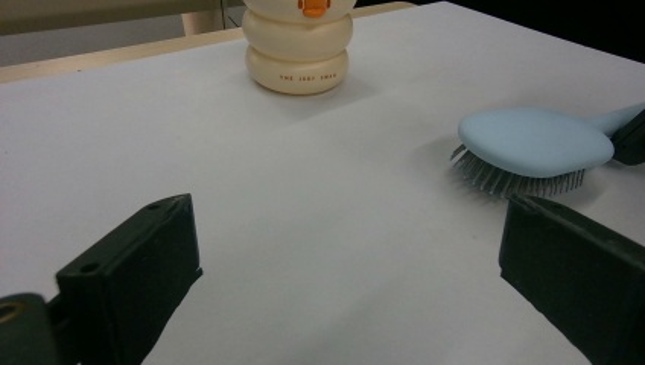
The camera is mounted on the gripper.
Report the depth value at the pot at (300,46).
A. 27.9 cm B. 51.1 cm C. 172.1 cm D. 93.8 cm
A. 27.9 cm
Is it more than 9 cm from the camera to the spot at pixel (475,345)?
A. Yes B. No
A. Yes
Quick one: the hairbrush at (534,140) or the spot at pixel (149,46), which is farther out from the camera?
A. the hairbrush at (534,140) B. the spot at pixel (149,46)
B. the spot at pixel (149,46)
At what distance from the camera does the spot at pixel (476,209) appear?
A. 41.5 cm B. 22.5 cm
B. 22.5 cm
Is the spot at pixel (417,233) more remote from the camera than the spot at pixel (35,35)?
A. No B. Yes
A. No
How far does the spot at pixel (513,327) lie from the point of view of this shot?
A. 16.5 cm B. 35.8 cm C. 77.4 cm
A. 16.5 cm
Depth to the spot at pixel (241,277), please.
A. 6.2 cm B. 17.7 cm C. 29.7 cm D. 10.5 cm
B. 17.7 cm
